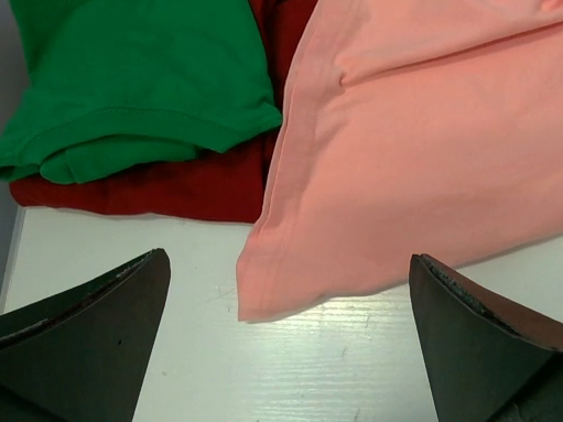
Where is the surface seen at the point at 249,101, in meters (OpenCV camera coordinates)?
(-0.023, -0.078, 0.310)

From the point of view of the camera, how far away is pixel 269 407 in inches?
11.46

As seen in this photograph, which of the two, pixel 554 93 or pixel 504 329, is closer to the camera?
pixel 504 329

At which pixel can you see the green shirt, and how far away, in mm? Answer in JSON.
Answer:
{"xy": [130, 52], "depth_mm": 342}

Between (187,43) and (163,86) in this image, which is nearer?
(163,86)

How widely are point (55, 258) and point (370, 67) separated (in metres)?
0.305

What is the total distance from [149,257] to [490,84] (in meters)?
0.289

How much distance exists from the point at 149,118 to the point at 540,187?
0.891ft

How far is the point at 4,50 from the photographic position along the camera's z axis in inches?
17.77

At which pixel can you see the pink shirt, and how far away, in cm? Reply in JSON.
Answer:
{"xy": [461, 129], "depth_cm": 31.2}

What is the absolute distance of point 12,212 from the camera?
0.437 metres

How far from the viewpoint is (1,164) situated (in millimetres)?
329

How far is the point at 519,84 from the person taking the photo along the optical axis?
0.309 meters

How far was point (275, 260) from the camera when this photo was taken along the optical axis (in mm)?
310

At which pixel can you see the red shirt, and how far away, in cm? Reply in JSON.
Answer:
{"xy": [174, 190], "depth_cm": 33.7}

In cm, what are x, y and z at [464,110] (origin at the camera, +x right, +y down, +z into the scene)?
(13.7, -7.5, 31.5)

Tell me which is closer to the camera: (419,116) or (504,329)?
(504,329)

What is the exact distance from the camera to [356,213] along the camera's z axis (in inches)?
12.30

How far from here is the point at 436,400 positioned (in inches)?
4.65

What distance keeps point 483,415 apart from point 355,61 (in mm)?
297
